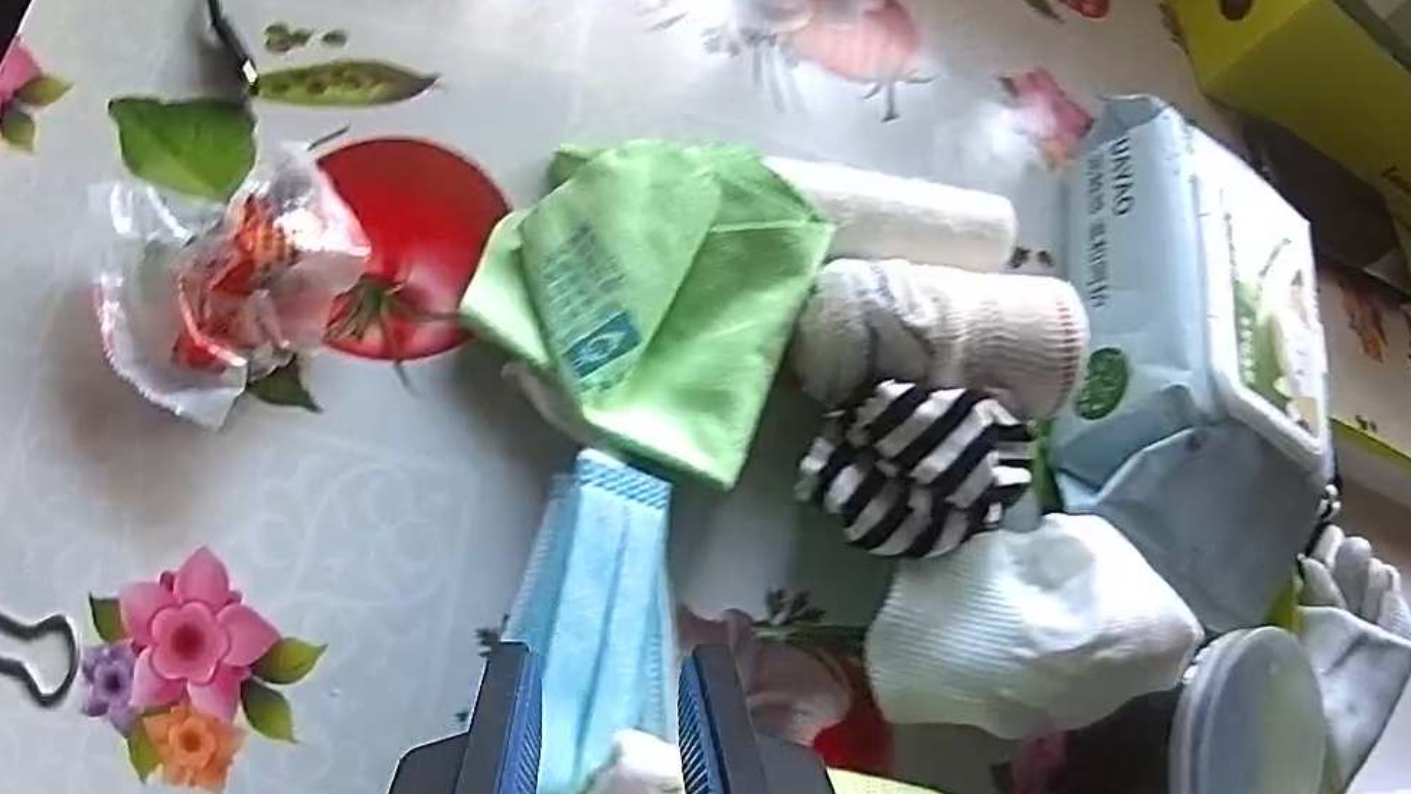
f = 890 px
Q1. Image question: is the lime green box at [1292, 35] up or down from the light blue tissue pack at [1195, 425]?
1) up 2) down
A1. 1

Q2. Toward the green cloth at [650, 288]: must the lime green box at [1292, 35] shift left or right in the frame?
1) right 2) left
A2. 2

Q3. Quick check: is the green cloth at [650, 288] less than 200 millimetres wide?
1) No 2) Yes
A3. 2

Q4. Regarding the picture, is the lime green box at [1292, 35] down or up from the green cloth at [650, 288]?
1) up 2) down
A4. 1

Q5. From the camera's view, to reach the green cloth at [650, 288], which way must the light blue tissue pack travel horizontally?
1) right 2) left
A5. 2

